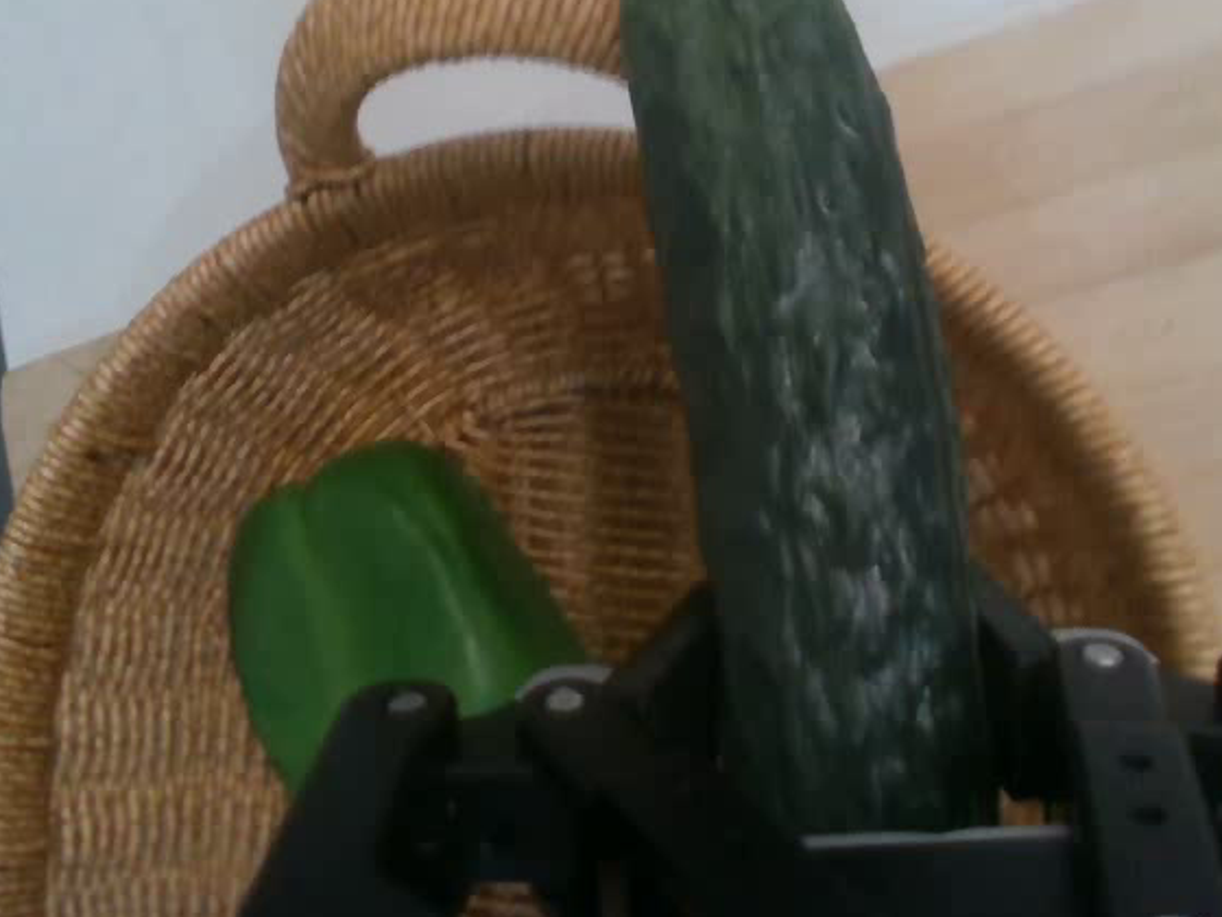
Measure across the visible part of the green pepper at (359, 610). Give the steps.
True size ≈ 7.1 cm
Edges: (239, 671), (512, 534)
Size in the image = √((512 − 239)² + (671 − 534)²) = 305 px
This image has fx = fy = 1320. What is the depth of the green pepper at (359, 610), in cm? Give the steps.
Distance = focal length × true size ÷ size in the image = 1320 × 7.1 ÷ 305 = 30.7 cm
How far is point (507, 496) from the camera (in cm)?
33.1
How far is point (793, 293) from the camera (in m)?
0.147
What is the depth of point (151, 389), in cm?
31.3
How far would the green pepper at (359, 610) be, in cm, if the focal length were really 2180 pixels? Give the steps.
Distance = focal length × true size ÷ size in the image = 2180 × 7.1 ÷ 305 = 50.7 cm
